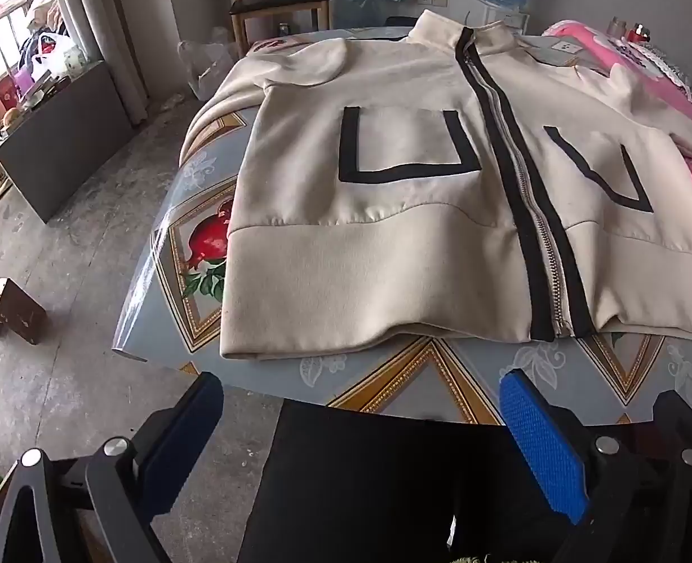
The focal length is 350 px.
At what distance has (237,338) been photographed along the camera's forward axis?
207 mm

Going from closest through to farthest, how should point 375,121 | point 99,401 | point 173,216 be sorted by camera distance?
point 173,216
point 375,121
point 99,401

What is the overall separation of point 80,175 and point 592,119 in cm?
162.0

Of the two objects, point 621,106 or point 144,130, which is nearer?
point 621,106

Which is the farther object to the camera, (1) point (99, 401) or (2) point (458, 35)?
(1) point (99, 401)

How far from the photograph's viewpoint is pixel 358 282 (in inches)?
8.89

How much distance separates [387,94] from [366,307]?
0.276 m

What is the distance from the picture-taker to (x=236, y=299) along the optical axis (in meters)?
0.219

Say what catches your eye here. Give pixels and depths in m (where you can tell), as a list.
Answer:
- cream zip-up jacket (416, 236): 0.230 m
- small box (4, 309)
- patterned table (416, 378): 0.205 m

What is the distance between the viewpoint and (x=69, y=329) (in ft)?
2.518

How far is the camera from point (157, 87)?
1.420 m

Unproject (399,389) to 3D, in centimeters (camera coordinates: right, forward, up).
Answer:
(3.2, 20.2, -6.6)

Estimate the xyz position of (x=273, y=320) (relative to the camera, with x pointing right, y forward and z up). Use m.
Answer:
(-0.046, 0.215, -0.024)

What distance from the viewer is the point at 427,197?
26.2 cm

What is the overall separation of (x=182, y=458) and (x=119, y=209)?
121.6cm

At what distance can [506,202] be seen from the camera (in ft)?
0.861

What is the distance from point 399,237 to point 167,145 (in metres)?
1.305

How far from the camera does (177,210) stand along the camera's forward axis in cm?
29.3
